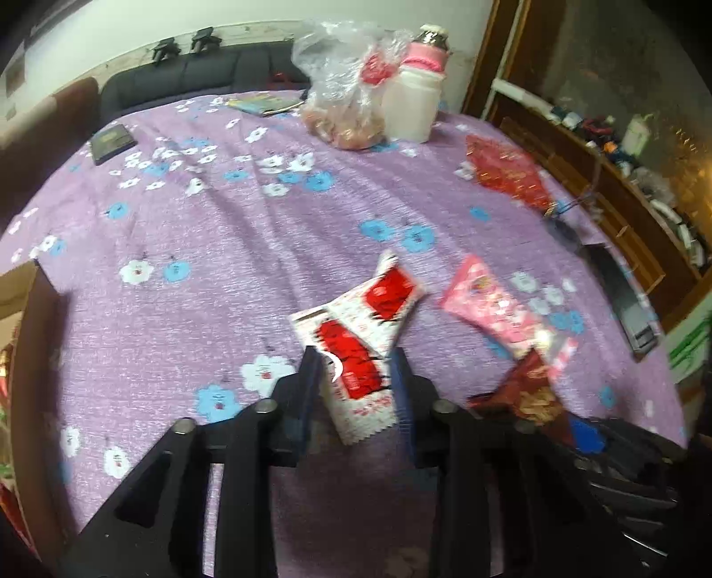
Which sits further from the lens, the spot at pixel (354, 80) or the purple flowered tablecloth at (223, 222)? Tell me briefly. The spot at pixel (354, 80) sits farther back.
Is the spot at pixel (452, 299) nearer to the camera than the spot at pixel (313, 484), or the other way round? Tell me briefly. Pretty sure it's the spot at pixel (313, 484).
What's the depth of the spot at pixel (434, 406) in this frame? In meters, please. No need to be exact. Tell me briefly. Roughly 0.08 m.
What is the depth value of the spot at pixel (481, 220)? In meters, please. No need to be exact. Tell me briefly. Looks like 0.24 m.
